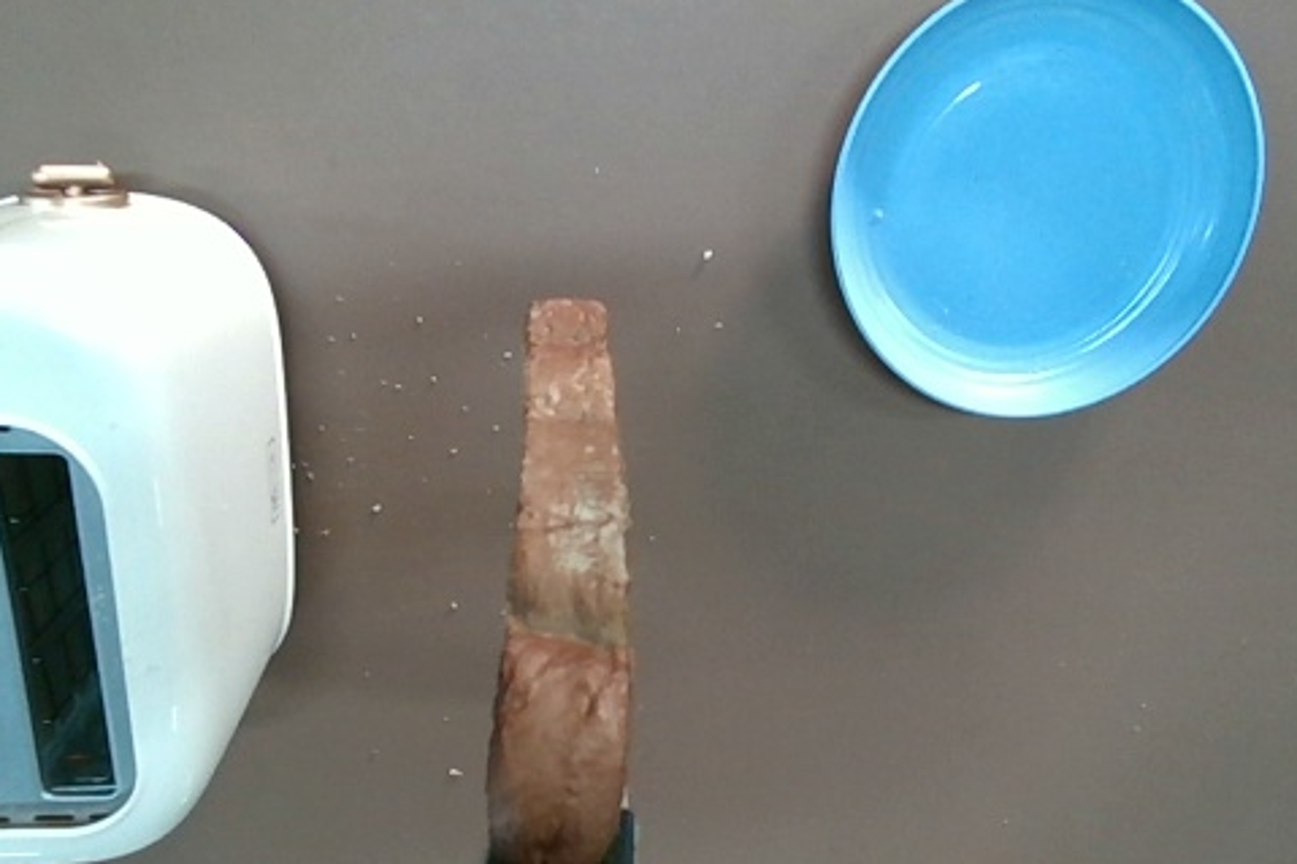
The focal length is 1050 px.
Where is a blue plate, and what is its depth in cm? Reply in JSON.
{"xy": [1051, 188], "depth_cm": 48.2}
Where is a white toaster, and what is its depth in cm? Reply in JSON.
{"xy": [12, 529], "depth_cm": 33.9}
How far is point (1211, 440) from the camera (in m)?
0.543
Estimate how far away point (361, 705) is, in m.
0.547
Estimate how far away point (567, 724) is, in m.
0.134
